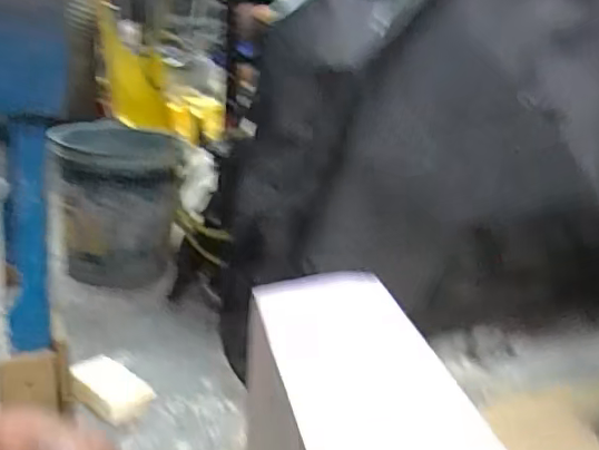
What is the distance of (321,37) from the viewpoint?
1040 mm

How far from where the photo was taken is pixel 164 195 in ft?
4.603

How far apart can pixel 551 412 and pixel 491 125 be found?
0.528 metres

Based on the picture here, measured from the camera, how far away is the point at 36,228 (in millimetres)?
897

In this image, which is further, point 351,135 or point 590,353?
point 590,353

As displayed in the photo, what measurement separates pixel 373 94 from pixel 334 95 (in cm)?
6.4

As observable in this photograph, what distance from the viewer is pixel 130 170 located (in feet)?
4.495

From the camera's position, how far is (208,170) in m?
1.575

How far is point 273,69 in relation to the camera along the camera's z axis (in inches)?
41.90

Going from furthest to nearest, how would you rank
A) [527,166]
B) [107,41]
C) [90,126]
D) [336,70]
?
[107,41] → [90,126] → [527,166] → [336,70]

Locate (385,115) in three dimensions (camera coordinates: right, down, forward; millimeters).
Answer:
(138, -176, 1019)

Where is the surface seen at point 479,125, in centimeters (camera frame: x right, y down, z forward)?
(30.9, -17.1, 109.2)

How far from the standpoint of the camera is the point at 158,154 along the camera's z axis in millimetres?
1446

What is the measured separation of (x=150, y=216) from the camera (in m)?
1.415

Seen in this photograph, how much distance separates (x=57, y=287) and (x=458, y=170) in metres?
0.914

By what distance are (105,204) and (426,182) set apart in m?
0.707

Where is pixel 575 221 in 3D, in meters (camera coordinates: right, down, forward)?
(0.587, -0.008, 1.355)

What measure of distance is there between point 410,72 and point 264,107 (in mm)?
251

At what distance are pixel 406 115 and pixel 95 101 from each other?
75.55 inches

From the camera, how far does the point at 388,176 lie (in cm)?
109.4

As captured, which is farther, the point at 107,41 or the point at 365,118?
the point at 107,41

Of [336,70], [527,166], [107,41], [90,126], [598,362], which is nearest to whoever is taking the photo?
[336,70]

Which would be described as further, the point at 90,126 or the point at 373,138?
the point at 90,126
